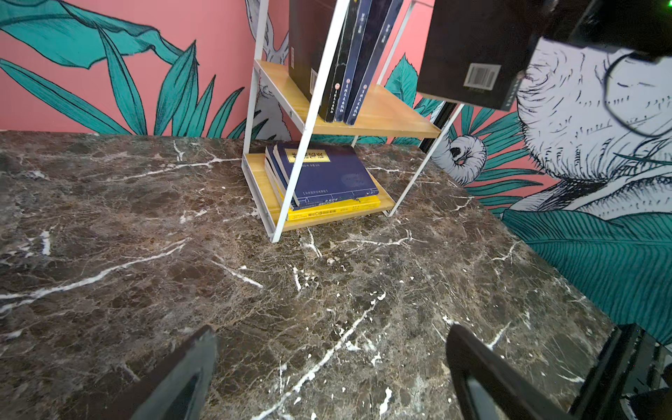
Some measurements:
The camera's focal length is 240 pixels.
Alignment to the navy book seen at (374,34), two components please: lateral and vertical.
Right 2.1 in, then up 4.9 in.
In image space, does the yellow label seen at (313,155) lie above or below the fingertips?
Above.
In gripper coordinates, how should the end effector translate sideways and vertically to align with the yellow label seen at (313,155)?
Left 1.0 in, then down 1.7 in.
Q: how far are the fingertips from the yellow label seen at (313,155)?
15.9 in.
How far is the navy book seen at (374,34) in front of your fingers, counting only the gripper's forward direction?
9.4 in.
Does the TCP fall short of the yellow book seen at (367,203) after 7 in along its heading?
Yes.
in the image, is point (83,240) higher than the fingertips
Yes.
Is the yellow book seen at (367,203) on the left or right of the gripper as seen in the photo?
Right.
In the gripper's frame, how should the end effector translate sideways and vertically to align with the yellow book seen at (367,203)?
Right 3.3 in, then down 5.1 in.
